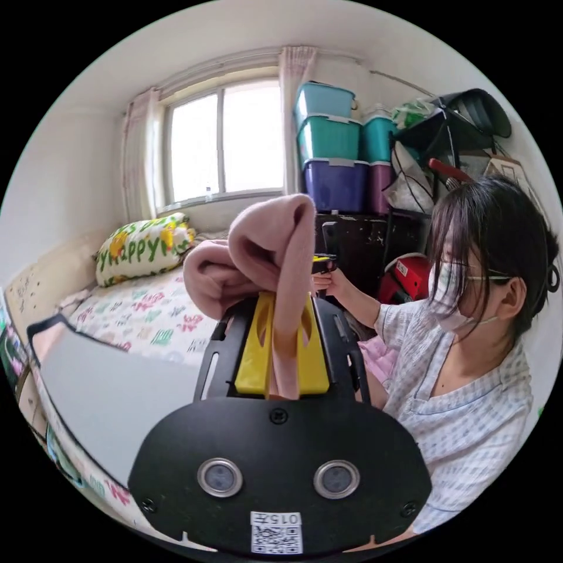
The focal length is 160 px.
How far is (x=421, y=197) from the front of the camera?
2.101ft

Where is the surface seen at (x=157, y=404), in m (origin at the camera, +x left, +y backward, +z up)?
(0.407, -0.343, -0.379)

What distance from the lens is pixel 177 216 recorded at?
1450 mm

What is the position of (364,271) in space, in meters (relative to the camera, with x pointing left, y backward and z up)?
(-0.651, -1.253, 0.120)

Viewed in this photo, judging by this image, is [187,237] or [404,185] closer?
[404,185]

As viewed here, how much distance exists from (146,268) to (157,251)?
22.4cm

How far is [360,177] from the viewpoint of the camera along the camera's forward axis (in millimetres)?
946

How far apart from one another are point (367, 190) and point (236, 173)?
1519 millimetres

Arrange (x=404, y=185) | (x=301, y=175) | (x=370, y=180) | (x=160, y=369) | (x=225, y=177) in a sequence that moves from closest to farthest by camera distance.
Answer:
1. (x=160, y=369)
2. (x=404, y=185)
3. (x=370, y=180)
4. (x=301, y=175)
5. (x=225, y=177)

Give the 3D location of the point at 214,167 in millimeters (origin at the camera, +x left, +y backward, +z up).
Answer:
(879, -1624, 1473)

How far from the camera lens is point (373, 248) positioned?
1.16 m

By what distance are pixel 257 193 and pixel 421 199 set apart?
5.145ft

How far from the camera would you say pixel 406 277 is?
3.009 feet

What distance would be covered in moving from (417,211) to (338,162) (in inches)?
23.79

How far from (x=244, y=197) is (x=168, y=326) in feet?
5.07

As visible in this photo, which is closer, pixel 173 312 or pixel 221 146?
pixel 173 312

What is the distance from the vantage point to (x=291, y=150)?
120.5 centimetres

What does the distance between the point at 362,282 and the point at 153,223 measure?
2078 millimetres

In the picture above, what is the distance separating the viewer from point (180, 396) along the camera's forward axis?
0.39 m

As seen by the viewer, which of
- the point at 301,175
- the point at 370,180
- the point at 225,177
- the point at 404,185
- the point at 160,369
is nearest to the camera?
the point at 160,369

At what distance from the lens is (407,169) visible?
66.7 cm

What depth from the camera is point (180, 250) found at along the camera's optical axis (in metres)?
1.42

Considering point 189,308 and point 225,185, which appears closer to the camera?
point 189,308
